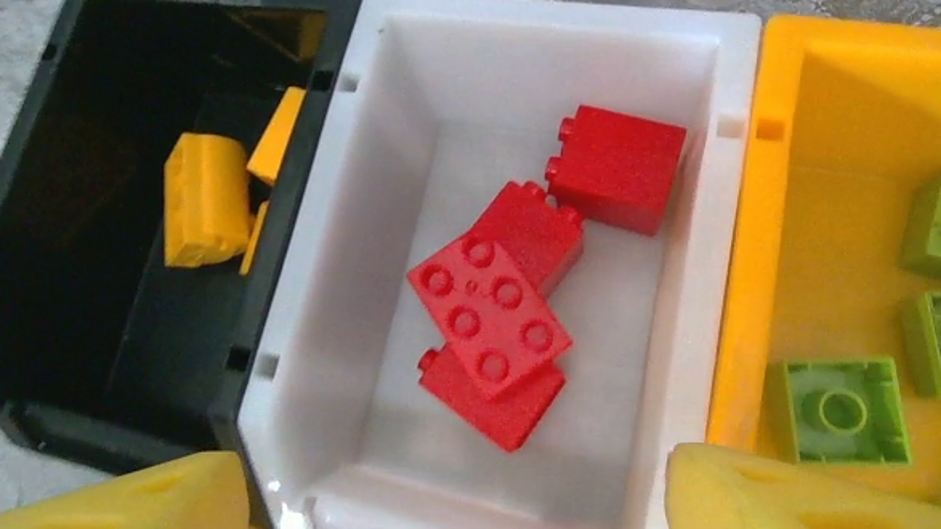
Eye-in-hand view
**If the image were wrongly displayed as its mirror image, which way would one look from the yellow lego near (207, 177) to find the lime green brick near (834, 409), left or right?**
left

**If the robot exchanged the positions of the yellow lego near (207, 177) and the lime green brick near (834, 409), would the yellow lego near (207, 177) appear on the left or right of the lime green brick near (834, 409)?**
right

